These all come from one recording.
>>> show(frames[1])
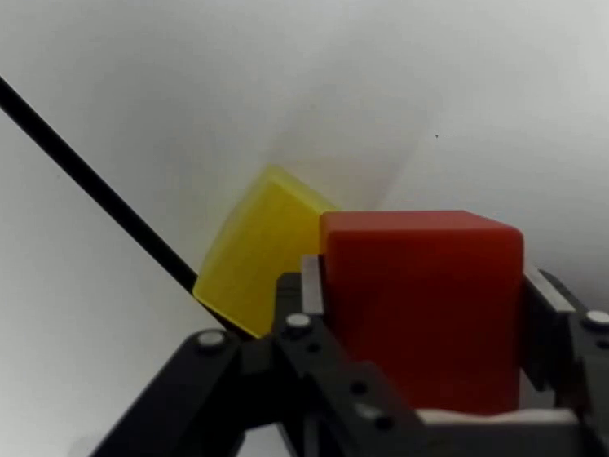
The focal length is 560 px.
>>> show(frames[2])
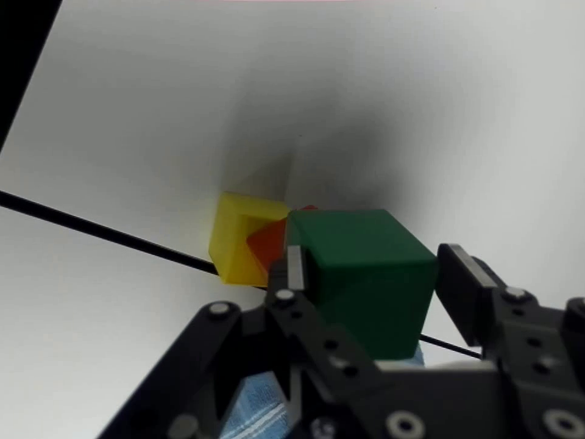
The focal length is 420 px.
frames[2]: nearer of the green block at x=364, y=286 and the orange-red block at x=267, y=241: the green block
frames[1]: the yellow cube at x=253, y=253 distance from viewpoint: 19 cm
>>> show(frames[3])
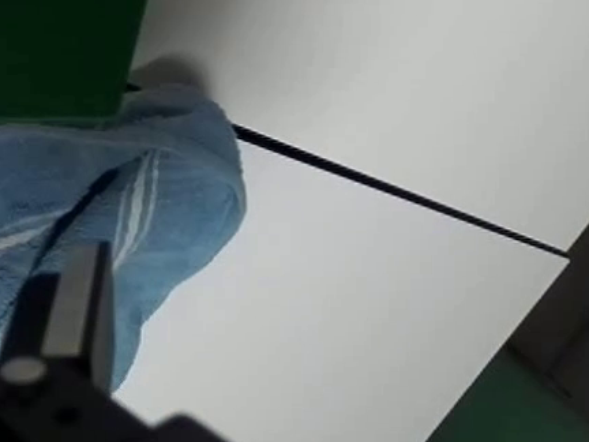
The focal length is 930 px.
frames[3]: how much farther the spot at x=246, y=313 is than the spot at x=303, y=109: 7 cm
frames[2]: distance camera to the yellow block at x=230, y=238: 27 cm
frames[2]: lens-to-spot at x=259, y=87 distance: 29 cm
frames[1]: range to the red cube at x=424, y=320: 15 cm
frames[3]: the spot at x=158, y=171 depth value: 38 cm
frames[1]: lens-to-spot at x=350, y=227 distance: 15 cm
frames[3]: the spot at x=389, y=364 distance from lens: 70 cm
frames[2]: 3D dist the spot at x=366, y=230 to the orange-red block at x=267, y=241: 9 cm
